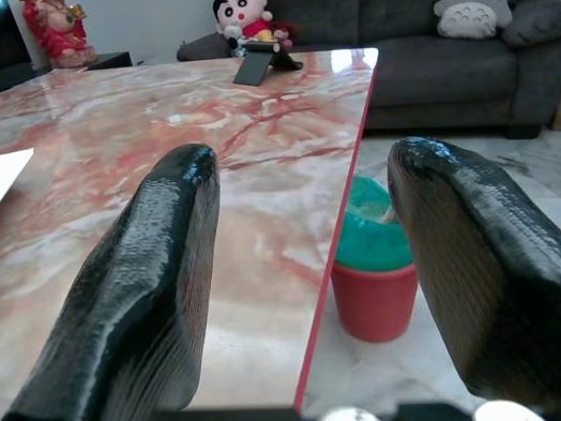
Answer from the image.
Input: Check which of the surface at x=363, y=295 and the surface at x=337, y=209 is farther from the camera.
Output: the surface at x=363, y=295
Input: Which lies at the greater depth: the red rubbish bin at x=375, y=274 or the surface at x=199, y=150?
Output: the red rubbish bin at x=375, y=274
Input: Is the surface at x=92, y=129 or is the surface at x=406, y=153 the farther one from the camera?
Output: the surface at x=92, y=129
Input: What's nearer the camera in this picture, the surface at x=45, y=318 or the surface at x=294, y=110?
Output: the surface at x=45, y=318
